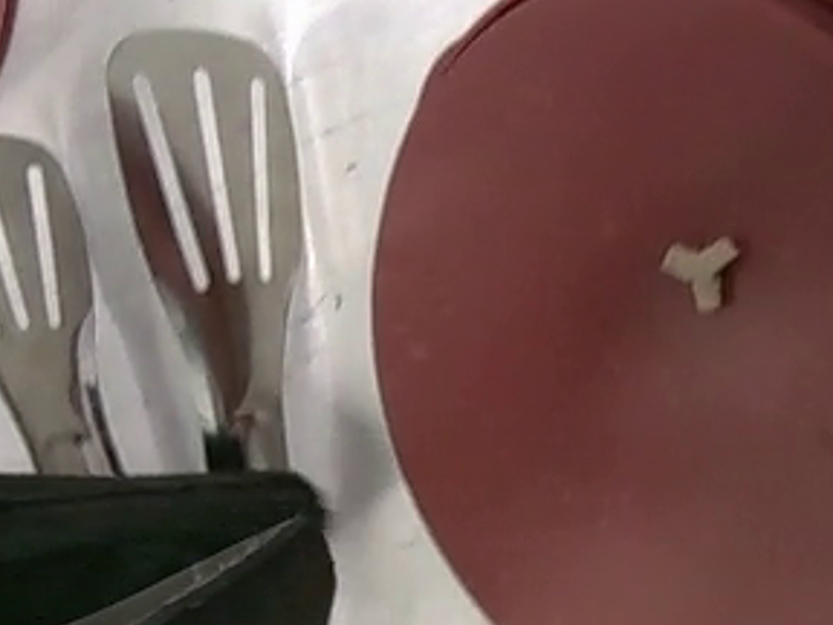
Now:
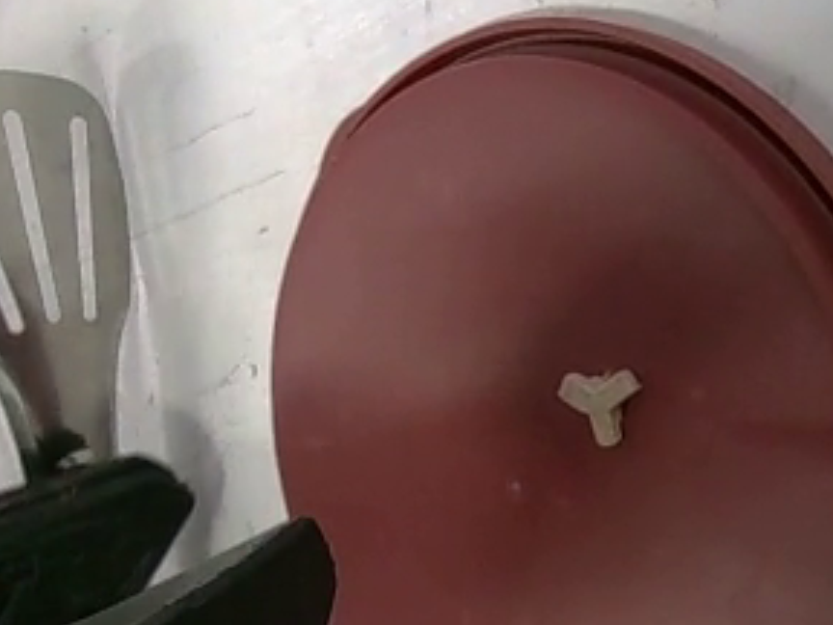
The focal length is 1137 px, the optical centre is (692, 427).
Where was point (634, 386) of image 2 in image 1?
[734, 252]
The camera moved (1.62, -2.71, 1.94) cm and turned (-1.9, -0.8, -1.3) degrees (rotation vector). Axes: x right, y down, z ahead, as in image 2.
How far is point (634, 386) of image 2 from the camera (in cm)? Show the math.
In image 1: (734, 252)
Lens distortion: small
Without the rotation = (734, 252) rotated by (1.9, 0.8, 1.3) degrees = (755, 214)
Parallax in y = 214 - 386 = -172 px
Pixels from centre = 214 - 427 = -213 px
Depth = (focal length * move down - pixels from centre * move ahead) / parallax = (1137 * (-2.71) - (-213) * 1.94) / (-172) = (-3081.27 - (-413.22)) / (-172) = -2668.05 / (-172) = 15.5 cm
